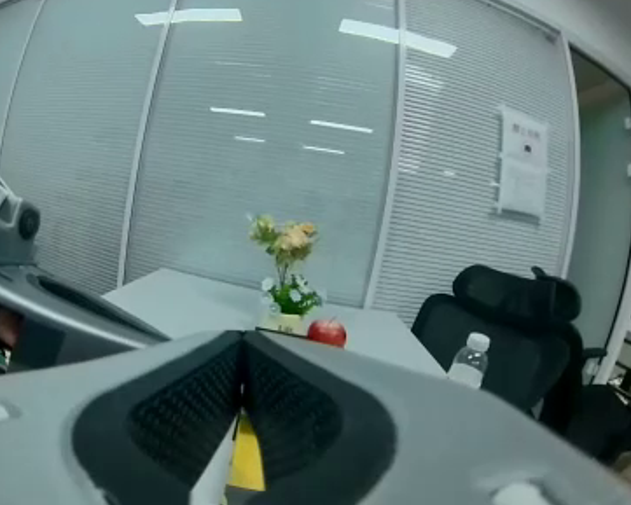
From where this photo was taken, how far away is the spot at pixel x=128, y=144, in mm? 930 mm
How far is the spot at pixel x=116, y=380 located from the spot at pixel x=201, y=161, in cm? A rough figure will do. 110 cm
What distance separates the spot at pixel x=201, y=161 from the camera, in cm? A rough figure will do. 99 cm
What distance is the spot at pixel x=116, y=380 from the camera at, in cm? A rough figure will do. 6 cm
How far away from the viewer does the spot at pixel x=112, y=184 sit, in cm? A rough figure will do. 96 cm
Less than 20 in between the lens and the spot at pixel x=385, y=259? No
